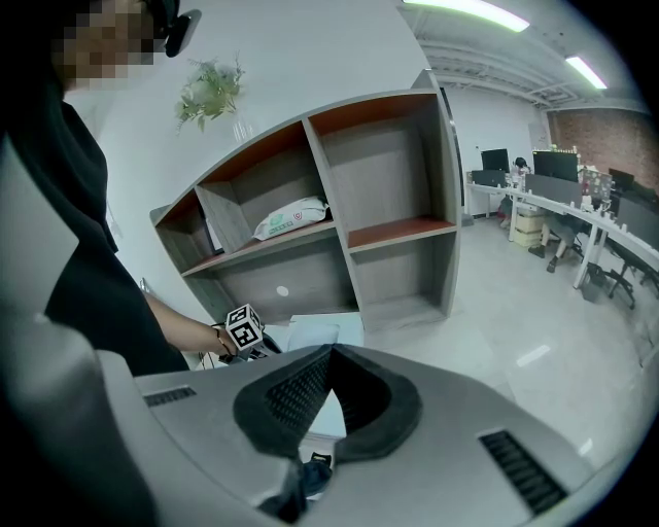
Is a white bag visible?
=> yes
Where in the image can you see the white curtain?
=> I can't spot any white curtain.
